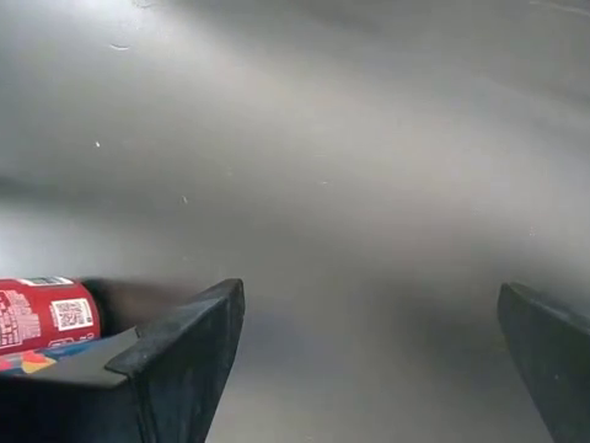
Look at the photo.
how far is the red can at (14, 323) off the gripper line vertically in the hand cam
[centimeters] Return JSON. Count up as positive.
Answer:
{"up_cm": -5.8}
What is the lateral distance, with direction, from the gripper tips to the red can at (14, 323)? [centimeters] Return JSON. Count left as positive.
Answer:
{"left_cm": 16.9}
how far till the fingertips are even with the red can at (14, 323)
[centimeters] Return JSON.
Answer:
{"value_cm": 6.8}
